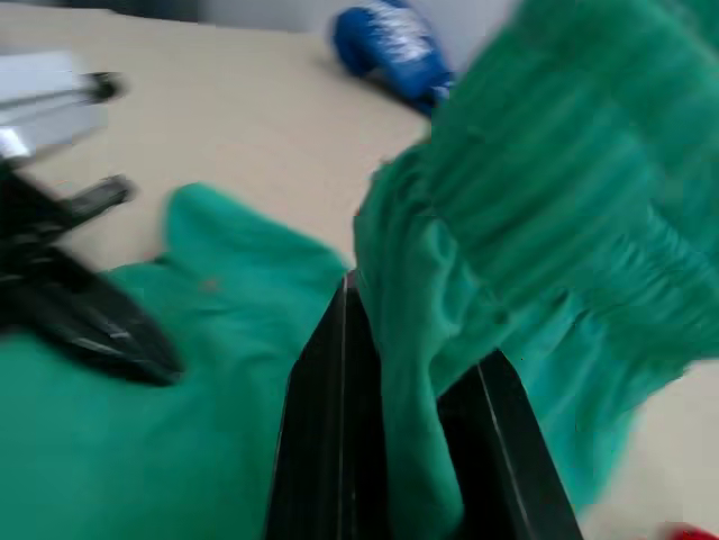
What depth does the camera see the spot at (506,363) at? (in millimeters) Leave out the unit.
64
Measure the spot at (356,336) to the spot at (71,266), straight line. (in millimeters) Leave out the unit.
181
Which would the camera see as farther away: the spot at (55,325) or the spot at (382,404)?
spot at (55,325)
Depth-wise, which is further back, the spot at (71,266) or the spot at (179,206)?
spot at (179,206)
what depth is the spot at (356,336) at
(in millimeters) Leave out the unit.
66
